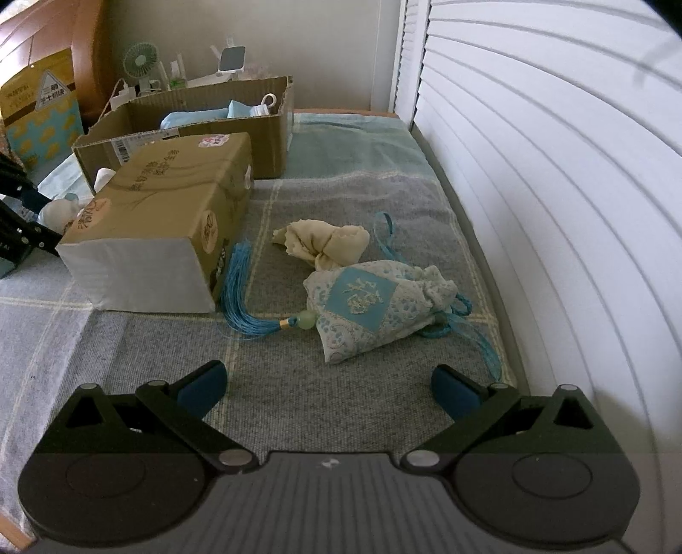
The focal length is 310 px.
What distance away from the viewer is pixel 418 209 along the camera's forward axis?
239 millimetres

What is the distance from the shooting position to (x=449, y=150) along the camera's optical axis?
302 mm

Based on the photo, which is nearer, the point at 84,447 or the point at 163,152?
the point at 84,447

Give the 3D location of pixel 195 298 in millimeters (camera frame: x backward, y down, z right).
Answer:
(-163, 3, -74)

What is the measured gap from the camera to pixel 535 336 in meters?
0.16

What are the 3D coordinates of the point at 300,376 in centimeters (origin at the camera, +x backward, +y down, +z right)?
(-15.2, 4.1, -1.5)

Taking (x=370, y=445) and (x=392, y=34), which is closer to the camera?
(x=370, y=445)

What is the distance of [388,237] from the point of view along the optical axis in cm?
21.2

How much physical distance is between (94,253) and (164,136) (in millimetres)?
151

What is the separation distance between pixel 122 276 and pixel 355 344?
13.1 cm

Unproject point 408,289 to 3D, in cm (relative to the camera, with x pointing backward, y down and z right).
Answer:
(-15.5, -0.1, 3.8)

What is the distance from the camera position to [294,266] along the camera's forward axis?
20.1 centimetres

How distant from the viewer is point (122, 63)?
2.145 ft

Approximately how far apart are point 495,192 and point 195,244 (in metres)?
0.21

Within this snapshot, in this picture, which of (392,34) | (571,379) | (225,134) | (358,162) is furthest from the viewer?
(392,34)

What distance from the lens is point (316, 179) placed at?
27.4cm

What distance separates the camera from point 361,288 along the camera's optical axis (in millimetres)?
156

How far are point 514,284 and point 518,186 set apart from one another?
0.07 m

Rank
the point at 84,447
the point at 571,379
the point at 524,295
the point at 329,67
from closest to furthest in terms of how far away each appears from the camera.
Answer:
the point at 84,447 → the point at 571,379 → the point at 524,295 → the point at 329,67

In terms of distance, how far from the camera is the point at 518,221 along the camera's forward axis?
0.18 metres

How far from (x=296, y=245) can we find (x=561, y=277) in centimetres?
14.9

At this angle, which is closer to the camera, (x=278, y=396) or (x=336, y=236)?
(x=278, y=396)

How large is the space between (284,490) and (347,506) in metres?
0.01
